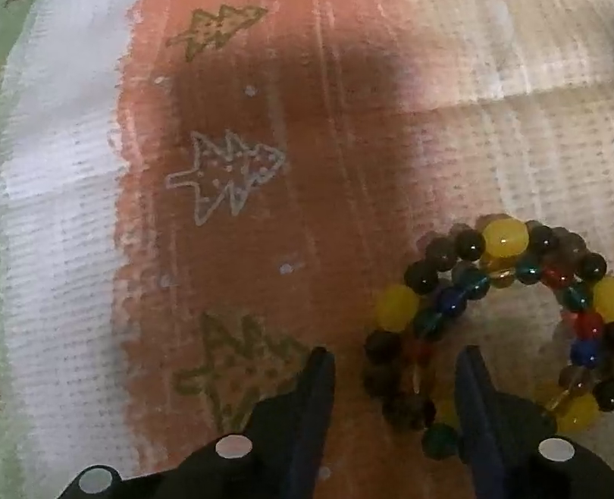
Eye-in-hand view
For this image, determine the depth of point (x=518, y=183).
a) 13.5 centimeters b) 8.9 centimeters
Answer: a
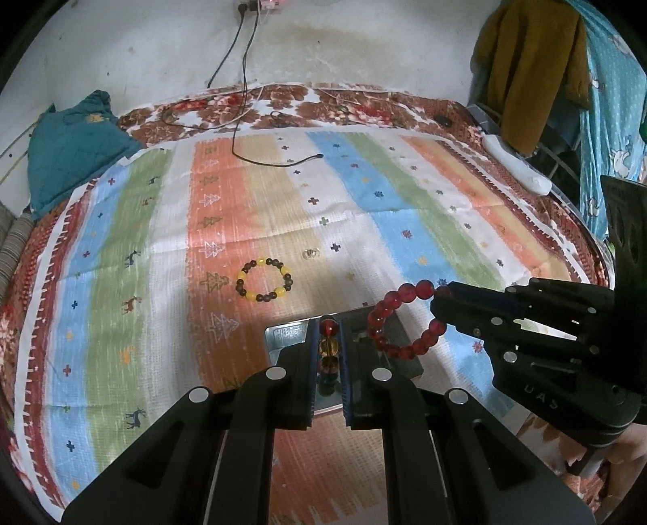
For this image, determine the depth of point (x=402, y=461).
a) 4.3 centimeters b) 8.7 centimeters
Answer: a
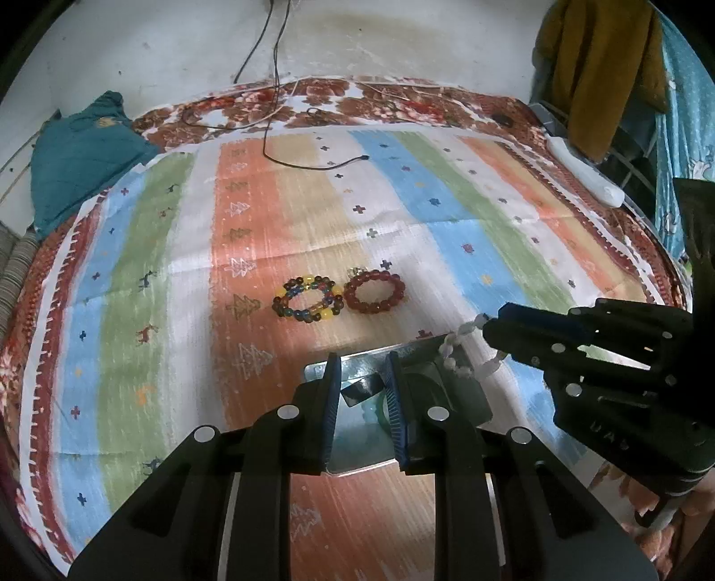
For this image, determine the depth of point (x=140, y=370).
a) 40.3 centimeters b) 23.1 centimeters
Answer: b
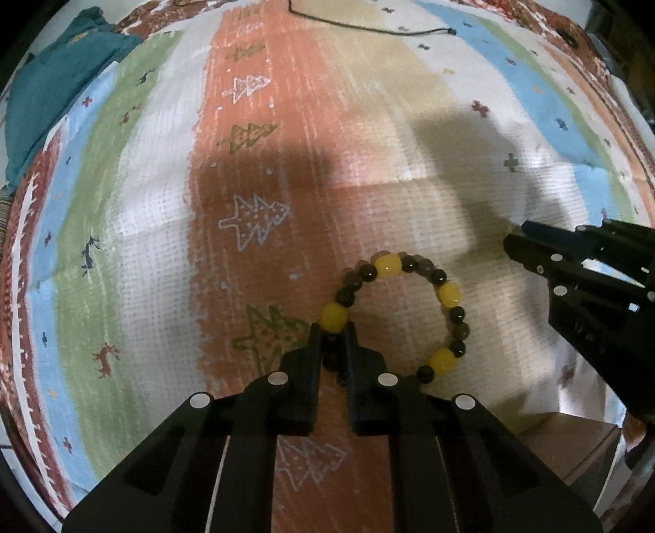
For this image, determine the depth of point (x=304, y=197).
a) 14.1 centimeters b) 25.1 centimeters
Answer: a
